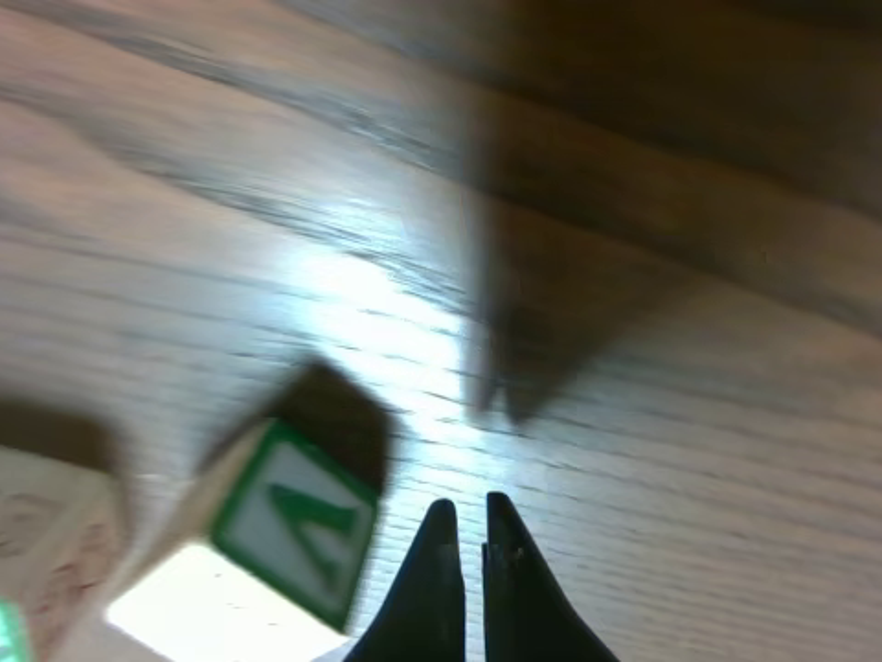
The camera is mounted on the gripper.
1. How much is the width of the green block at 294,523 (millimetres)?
Around 26 millimetres.
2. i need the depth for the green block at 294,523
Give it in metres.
Around 0.101 metres.
